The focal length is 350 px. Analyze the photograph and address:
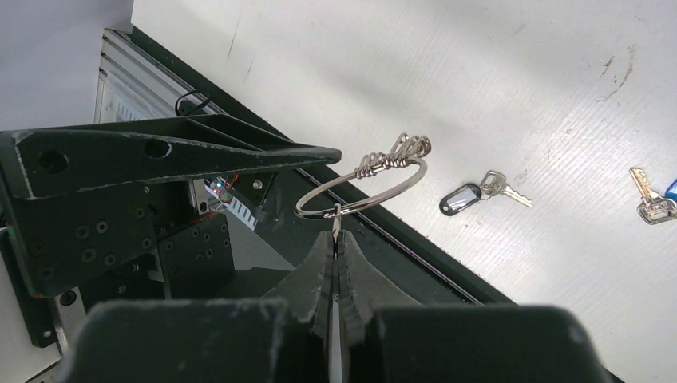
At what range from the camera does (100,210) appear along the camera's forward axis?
0.14 metres

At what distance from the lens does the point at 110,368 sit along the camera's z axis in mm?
29

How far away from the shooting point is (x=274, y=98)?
0.45m

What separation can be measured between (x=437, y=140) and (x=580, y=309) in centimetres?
22.4

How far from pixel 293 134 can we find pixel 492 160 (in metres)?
0.24

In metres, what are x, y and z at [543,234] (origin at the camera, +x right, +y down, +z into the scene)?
(0.205, 0.040, 0.344)

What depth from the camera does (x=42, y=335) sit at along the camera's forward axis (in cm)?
13.8

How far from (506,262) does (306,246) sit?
0.838ft

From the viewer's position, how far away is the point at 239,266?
1.854 feet

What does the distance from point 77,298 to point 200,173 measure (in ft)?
0.24

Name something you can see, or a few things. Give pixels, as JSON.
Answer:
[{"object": "thin silver wire keyring", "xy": [390, 157]}]

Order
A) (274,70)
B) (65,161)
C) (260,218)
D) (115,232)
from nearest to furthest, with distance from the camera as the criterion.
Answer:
(65,161)
(115,232)
(274,70)
(260,218)

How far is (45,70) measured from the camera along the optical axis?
553mm

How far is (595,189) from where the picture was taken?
314 mm

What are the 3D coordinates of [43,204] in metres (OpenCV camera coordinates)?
(-0.106, 0.004, 0.123)

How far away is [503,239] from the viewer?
14.29 inches

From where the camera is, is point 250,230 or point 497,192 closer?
point 497,192
